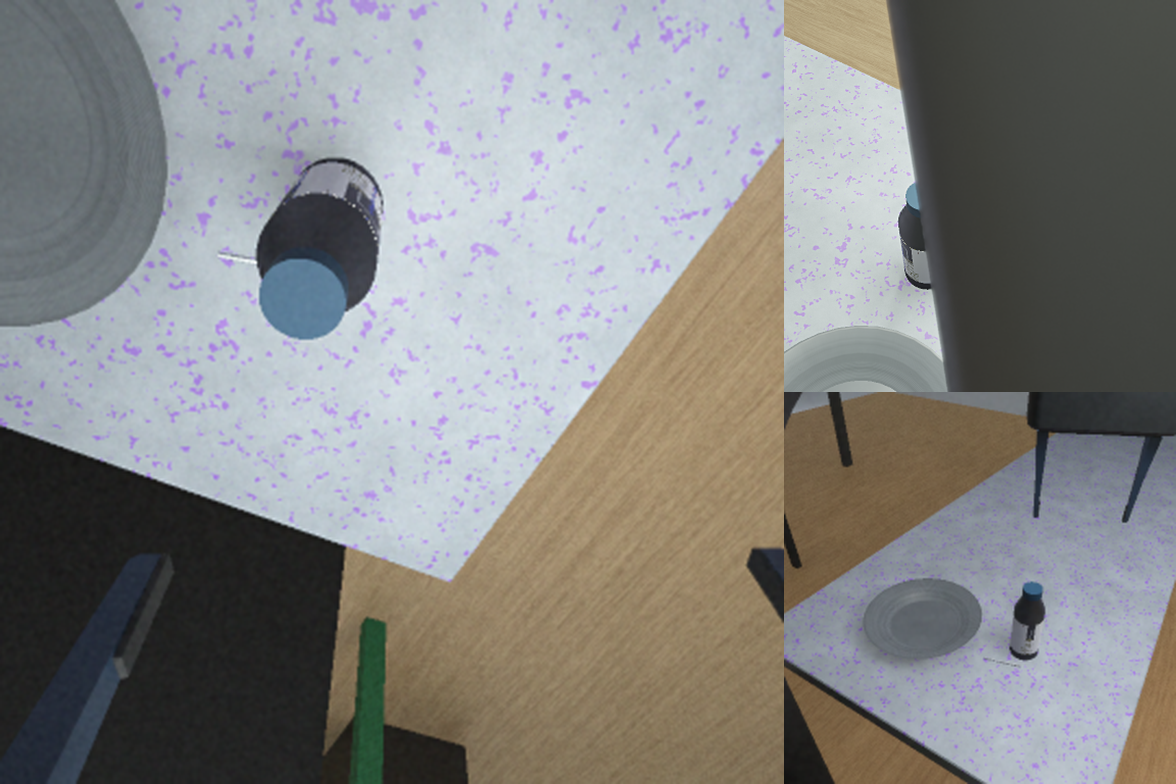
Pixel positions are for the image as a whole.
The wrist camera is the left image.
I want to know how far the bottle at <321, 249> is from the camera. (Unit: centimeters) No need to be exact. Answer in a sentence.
The bottle at <321, 249> is at a depth of 22 cm.

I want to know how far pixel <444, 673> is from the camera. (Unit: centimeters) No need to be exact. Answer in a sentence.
Pixel <444, 673> is at a depth of 189 cm.

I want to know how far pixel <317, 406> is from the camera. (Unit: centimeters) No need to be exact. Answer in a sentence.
Pixel <317, 406> is at a depth of 39 cm.

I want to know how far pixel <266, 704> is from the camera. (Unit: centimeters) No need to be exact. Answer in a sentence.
Pixel <266, 704> is at a depth of 64 cm.

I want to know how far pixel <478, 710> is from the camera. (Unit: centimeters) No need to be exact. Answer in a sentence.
Pixel <478, 710> is at a depth of 198 cm.

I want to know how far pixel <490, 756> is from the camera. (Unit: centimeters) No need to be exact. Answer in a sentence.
Pixel <490, 756> is at a depth of 212 cm.

